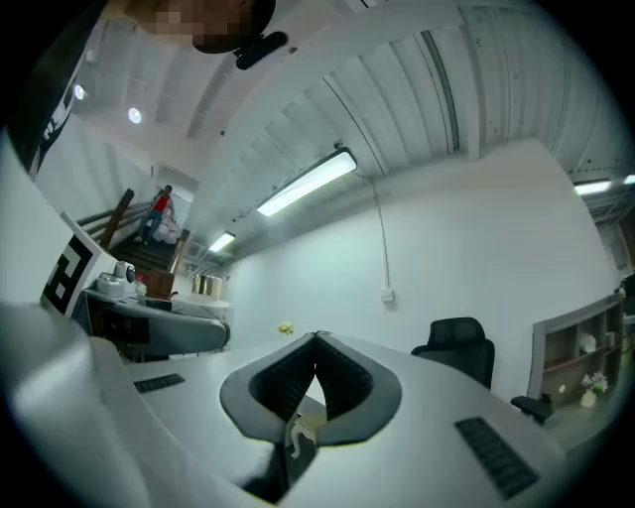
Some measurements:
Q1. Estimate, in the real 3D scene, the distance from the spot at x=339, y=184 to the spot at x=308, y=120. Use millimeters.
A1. Roughly 690 mm

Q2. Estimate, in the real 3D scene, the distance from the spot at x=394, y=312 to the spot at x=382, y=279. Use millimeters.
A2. Roughly 244 mm

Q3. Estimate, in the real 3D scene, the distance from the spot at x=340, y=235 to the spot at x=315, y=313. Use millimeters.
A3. Roughly 744 mm

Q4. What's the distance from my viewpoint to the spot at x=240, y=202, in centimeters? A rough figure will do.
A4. Roughly 166 cm

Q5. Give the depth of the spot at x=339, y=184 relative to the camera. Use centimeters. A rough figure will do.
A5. Roughly 145 cm

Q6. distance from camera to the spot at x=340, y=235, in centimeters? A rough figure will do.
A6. Roughly 138 cm

